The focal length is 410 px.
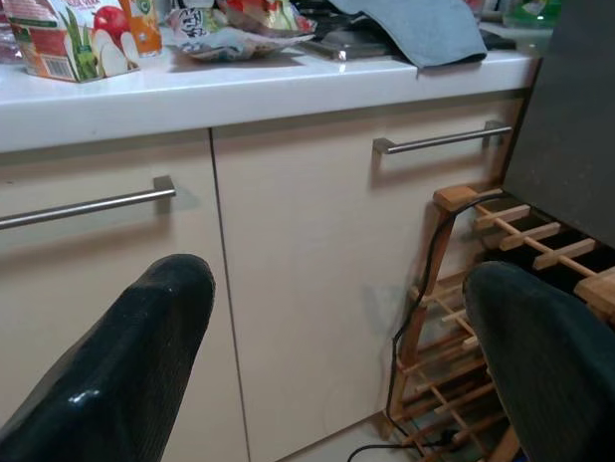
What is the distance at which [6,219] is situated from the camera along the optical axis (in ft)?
1.062

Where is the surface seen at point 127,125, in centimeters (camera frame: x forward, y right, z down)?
(33.8, -15.0, -8.7)

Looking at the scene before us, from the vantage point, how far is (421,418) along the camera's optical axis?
0.816 metres

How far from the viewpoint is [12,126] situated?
0.303 m

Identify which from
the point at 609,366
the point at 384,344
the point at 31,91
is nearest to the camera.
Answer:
the point at 609,366

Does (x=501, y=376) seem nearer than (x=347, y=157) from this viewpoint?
Yes

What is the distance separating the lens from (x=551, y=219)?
19.14 inches

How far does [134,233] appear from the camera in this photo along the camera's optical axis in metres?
0.397

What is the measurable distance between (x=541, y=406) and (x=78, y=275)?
41.5 cm

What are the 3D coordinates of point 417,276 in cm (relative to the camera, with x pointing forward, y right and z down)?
(66.0, 17.8, 7.4)

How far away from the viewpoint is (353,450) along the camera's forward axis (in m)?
0.865

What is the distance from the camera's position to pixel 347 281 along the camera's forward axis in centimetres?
59.0

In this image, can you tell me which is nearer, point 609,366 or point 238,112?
point 609,366

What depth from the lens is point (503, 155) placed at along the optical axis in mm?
578

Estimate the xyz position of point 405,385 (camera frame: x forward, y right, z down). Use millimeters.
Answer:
(796, 193, 306)

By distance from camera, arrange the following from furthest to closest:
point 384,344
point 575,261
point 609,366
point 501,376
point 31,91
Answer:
1. point 384,344
2. point 575,261
3. point 31,91
4. point 501,376
5. point 609,366

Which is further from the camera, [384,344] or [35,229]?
[384,344]

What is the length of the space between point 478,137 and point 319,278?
0.925 feet

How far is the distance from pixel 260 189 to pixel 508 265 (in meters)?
0.364

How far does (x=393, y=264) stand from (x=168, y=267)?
557mm

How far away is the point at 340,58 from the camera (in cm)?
44.8

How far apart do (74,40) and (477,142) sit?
0.478 metres

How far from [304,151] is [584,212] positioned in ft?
1.039
